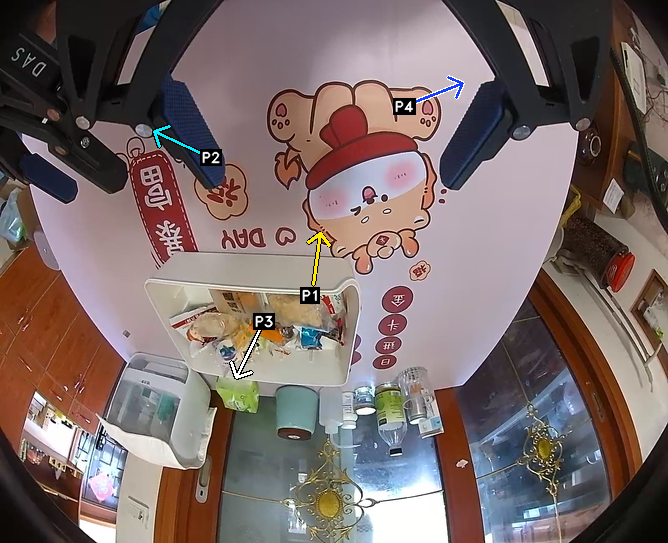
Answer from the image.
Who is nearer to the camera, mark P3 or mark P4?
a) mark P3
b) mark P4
b

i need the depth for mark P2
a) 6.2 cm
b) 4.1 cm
a

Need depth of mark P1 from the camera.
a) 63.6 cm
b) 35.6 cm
b

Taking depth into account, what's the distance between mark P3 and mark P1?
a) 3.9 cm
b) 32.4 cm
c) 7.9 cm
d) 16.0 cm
b

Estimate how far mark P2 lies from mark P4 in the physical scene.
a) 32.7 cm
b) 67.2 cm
a

